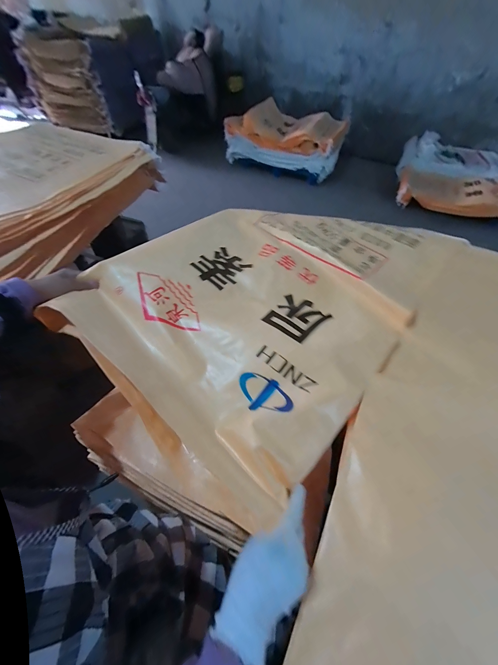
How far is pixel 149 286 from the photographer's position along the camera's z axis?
546mm

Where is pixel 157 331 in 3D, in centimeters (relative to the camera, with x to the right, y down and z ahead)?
(-18.1, -0.1, 49.7)

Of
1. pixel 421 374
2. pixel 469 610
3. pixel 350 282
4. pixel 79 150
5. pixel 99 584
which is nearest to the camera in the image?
pixel 99 584

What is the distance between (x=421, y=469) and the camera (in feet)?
1.51

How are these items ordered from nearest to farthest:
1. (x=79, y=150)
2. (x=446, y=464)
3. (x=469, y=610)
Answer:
(x=469, y=610) → (x=446, y=464) → (x=79, y=150)

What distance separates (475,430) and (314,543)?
1.181 ft

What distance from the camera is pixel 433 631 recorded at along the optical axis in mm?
294

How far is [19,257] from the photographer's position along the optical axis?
72.0 centimetres

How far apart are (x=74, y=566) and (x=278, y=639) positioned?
25.8cm

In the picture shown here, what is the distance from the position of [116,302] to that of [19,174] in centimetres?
85.6

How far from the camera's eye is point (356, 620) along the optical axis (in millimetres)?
300

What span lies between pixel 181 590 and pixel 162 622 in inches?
1.56

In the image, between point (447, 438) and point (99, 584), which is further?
point (447, 438)

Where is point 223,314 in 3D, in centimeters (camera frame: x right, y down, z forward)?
(-5.5, -3.9, 55.1)

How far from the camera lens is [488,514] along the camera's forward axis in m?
0.39

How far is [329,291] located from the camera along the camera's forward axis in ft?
1.96

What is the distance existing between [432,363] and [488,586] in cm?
33.9

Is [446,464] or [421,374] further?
[421,374]

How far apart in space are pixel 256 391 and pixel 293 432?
0.09m

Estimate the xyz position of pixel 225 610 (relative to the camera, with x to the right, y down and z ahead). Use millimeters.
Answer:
(-25, 304, 274)

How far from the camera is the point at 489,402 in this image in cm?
47.8

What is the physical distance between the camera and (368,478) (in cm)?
40.4
